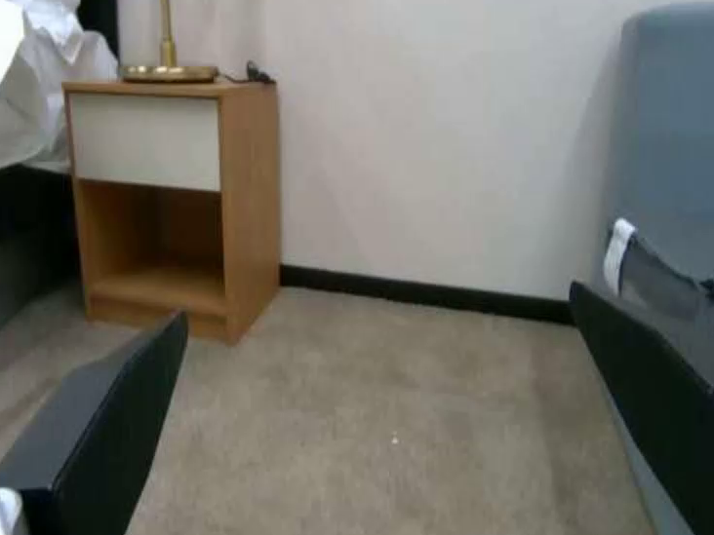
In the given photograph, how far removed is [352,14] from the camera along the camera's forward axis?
1200 millimetres

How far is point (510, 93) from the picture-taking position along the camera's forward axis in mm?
1163

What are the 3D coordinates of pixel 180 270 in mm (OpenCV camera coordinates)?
(-477, 6, 1287)

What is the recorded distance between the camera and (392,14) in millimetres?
1181

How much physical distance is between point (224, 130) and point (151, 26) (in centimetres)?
51.4

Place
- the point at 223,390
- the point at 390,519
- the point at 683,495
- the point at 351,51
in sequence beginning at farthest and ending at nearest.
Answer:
the point at 351,51 > the point at 223,390 > the point at 390,519 > the point at 683,495

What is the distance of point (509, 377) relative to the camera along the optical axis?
3.445ft

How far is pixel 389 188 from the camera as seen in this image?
128.1 cm

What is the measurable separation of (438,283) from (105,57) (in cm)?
101.3

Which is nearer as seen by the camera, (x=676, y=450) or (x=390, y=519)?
(x=676, y=450)

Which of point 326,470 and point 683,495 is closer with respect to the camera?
point 683,495

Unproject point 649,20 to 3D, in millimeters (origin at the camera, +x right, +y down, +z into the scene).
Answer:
(579, -368, 958)

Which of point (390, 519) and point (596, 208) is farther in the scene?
point (596, 208)

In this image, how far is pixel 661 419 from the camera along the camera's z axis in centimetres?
9.7

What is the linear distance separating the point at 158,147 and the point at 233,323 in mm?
335

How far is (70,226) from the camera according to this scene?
4.557ft

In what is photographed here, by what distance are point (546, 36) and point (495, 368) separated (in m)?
0.59

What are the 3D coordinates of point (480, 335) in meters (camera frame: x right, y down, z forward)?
(0.301, 0.125, 1.192)

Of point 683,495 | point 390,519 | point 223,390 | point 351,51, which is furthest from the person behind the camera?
point 351,51

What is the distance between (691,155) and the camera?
95.2 cm

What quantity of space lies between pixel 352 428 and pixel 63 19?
1022mm

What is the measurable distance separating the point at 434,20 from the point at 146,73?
0.67m

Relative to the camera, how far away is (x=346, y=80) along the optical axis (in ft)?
4.07
